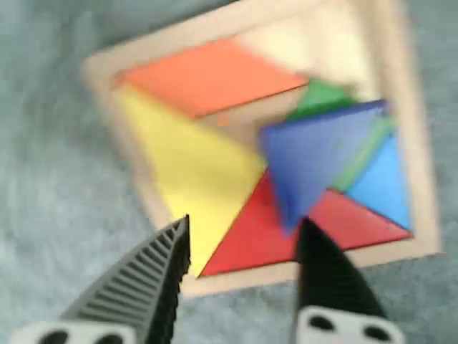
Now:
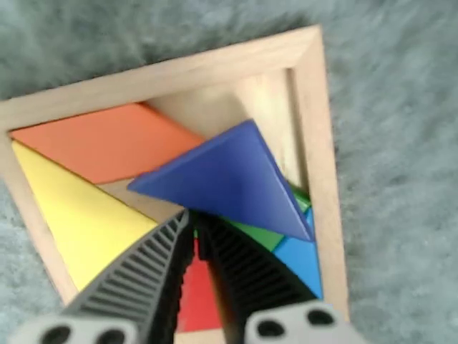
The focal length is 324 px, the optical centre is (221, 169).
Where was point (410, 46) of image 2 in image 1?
out of view
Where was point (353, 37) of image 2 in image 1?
out of view
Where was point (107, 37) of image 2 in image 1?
out of view
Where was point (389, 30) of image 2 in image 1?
out of view
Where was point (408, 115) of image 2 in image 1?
out of view
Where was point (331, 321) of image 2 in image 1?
on the gripper
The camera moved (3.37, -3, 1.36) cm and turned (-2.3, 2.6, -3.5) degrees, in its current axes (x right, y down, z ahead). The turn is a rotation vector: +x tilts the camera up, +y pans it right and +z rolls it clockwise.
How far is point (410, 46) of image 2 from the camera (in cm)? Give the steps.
Match in image 1: out of view, so can't triangulate
Depth: about 8.7 cm
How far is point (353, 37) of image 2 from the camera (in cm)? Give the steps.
Match in image 1: out of view, so can't triangulate
Depth: about 8.5 cm
